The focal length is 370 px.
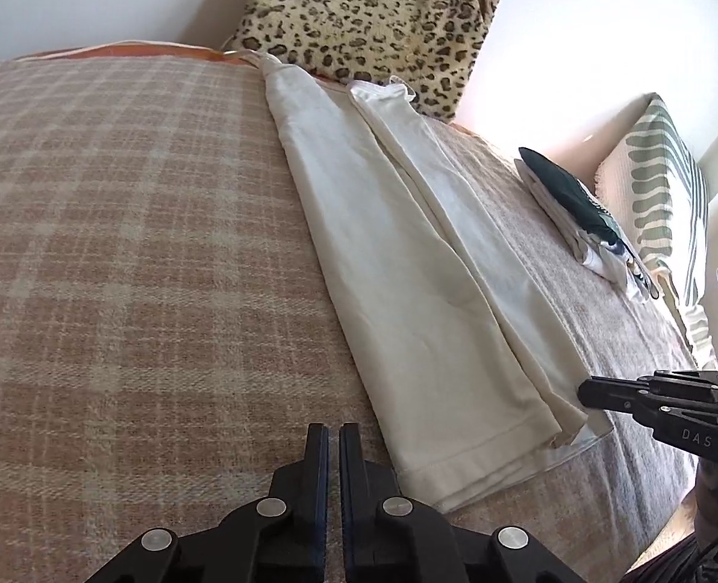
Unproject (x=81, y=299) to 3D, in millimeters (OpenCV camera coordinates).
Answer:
(-114, 0, 122)

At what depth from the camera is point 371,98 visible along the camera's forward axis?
373mm

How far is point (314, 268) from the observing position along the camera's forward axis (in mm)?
188

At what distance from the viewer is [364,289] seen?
0.186m

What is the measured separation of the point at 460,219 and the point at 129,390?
26.0 centimetres

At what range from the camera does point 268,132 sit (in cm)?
27.6

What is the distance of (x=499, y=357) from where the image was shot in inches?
7.50

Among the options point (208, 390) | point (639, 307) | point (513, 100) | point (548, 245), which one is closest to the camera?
point (208, 390)

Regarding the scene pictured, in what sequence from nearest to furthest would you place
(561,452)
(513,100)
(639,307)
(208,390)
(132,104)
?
(208,390) → (561,452) → (132,104) → (639,307) → (513,100)

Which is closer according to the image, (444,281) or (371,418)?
(371,418)

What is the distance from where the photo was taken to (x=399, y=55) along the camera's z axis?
48.7 cm

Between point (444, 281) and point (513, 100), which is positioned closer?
point (444, 281)

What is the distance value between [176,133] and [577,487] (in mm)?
351

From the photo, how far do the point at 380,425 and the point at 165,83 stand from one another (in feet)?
1.162

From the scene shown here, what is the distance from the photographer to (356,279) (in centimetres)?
18.8

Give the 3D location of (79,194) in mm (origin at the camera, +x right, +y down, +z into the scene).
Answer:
(-151, -60, 157)

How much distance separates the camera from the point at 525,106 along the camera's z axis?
0.701m

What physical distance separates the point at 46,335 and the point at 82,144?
0.157 m

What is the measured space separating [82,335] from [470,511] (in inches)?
6.89

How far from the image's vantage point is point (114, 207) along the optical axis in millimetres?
161

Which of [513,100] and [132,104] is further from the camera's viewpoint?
[513,100]

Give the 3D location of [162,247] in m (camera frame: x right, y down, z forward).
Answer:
(-0.092, -0.023, 0.158)

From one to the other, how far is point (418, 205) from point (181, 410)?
204 mm
